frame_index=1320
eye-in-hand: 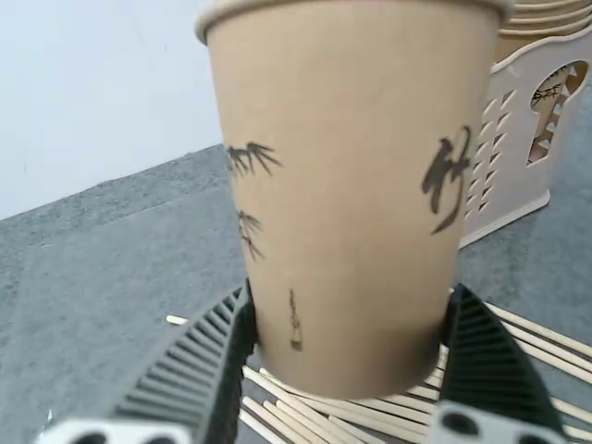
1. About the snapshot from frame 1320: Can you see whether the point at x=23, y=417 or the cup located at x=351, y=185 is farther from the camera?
point at x=23, y=417
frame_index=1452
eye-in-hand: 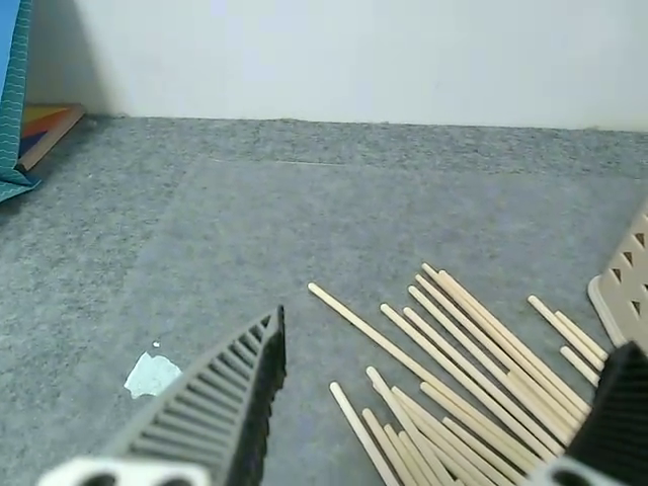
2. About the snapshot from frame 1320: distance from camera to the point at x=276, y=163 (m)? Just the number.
0.079
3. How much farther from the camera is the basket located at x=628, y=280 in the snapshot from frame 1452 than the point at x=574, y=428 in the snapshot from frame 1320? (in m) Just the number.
0.057
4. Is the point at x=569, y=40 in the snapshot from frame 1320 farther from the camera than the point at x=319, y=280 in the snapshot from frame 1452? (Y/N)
N
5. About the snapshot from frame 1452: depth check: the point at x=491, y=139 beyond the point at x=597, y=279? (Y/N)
Y
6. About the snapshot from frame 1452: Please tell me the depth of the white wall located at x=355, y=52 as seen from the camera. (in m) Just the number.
0.458
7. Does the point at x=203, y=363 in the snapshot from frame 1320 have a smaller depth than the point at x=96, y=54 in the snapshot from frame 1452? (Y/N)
Y
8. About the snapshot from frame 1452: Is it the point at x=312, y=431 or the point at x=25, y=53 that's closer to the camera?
point at x=312, y=431
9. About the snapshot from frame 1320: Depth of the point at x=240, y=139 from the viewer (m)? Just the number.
0.083
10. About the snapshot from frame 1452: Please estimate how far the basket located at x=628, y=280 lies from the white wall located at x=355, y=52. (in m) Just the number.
0.315
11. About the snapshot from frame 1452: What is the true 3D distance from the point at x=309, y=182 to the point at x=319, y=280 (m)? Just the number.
0.121
